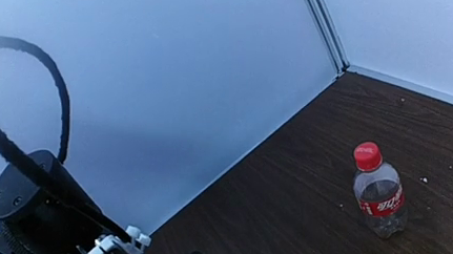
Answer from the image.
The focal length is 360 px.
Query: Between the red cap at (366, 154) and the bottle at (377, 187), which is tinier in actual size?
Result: the red cap
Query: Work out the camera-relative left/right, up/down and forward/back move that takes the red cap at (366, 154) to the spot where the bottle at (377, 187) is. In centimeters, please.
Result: 2.2 centimetres right; 4.1 centimetres down; 1.7 centimetres forward
